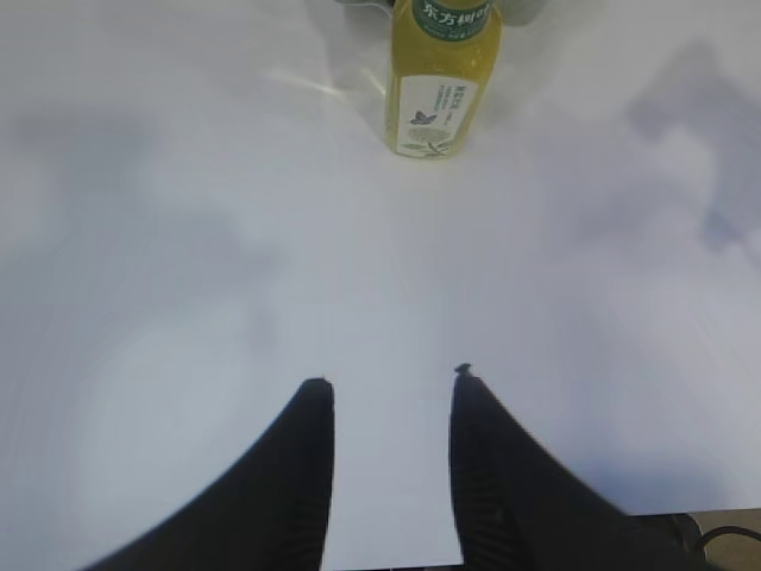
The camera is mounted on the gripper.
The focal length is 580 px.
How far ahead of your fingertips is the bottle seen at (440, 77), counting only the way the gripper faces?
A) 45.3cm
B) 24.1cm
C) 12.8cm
B

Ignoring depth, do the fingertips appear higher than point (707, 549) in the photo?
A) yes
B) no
A

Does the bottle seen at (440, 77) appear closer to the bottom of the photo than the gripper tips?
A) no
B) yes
A

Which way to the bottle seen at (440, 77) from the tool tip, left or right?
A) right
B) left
A

